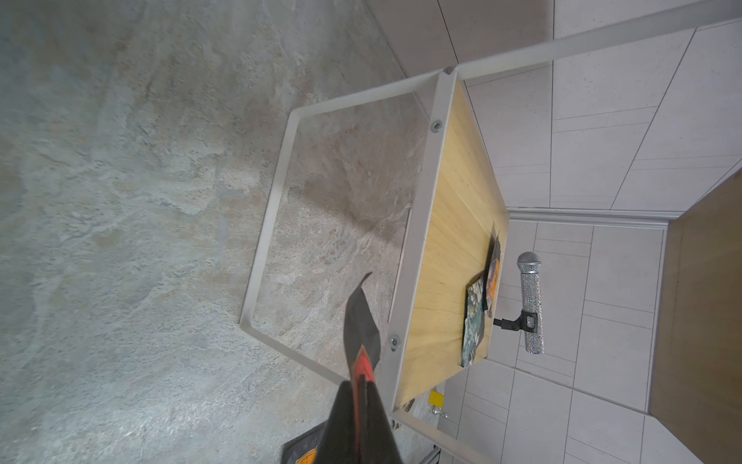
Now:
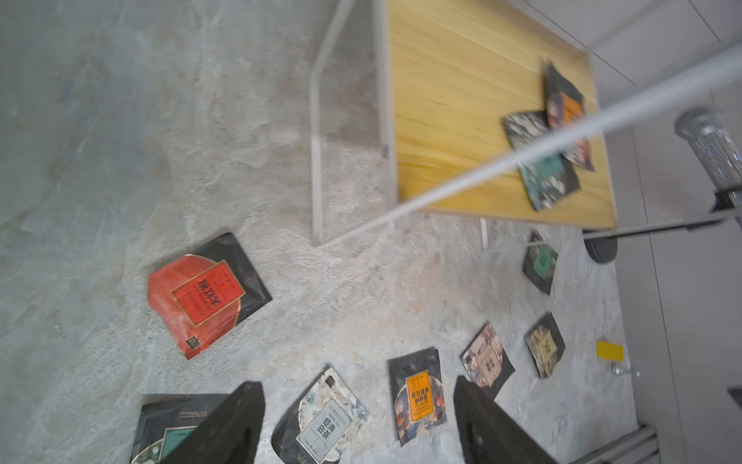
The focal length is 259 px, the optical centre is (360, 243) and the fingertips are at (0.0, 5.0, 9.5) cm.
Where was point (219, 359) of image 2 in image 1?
out of view
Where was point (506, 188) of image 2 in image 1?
[453, 352]
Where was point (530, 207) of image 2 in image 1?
[460, 366]
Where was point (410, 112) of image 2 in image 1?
[424, 300]
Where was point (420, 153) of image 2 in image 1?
[420, 343]
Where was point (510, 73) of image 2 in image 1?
[479, 241]
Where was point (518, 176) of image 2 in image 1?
[461, 337]
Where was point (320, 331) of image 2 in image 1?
[220, 429]
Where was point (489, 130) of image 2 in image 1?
[458, 300]
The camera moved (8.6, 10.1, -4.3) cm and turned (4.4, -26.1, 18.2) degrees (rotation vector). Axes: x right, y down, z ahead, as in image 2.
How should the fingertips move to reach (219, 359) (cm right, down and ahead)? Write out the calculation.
Match in image 1: out of view, so can't triangulate
Estimated depth ≈ 24.3 cm
Right of the camera ≈ -13.2 cm
Down from the camera ≈ 10.2 cm
From the fingertips = (right, down, depth) − fingertips = (-13.2, 10.2, 24.3) − (0.0, 5.0, 9.5) = (-13.2, 5.2, 14.8) cm
Between the fingers? no
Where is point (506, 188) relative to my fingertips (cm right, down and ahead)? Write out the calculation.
Match in image 1: (453, 352)
Lens distortion: small
With the camera's turn undone = (453, 352) rotated by (-4.4, 26.1, -18.2) degrees = (689, 352)
Shift in x = 689 − 506 = 183 px
Pixels from centre = 689 − 360 = 329 px
Depth = (focal length × move right − pixels from centre × move ahead) / shift = (259 × 8.6 − 329 × (-4.3)) / 183 = (2227.4 − (-1414.7)) / 183 = 3642.1 / 183 = 19.9 cm
Right of the camera ≈ 11.3 cm
Down from the camera ≈ -4.0 cm
From the fingertips = (right, down, depth) − fingertips = (11.3, -4.0, 19.9) − (0.0, 5.0, 9.5) = (11.3, -9.0, 10.4) cm
Between the fingers? no
